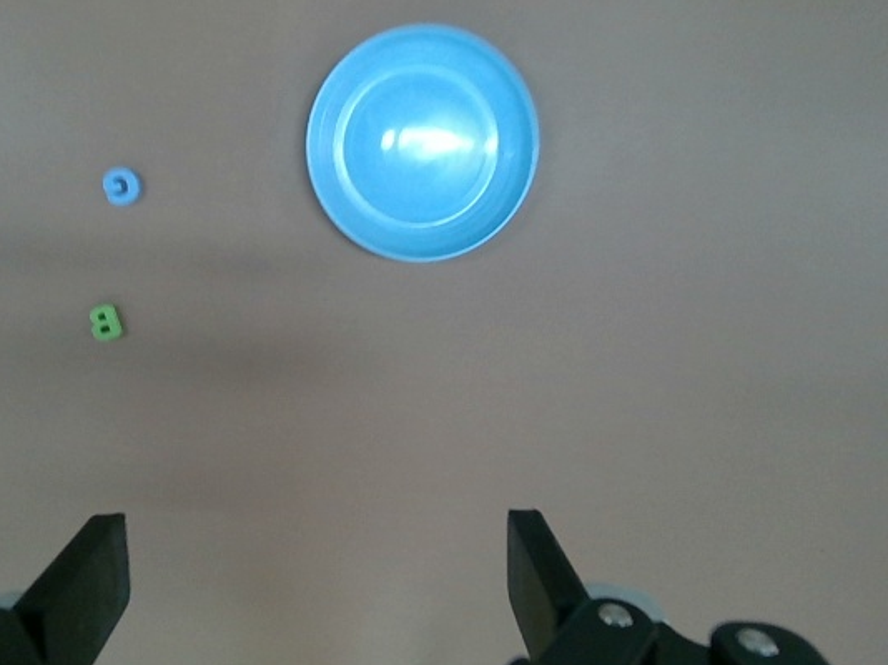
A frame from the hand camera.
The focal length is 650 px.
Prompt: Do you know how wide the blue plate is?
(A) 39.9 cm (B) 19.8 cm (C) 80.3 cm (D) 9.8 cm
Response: (B)

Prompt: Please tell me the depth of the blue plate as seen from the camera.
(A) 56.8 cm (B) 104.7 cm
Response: (A)

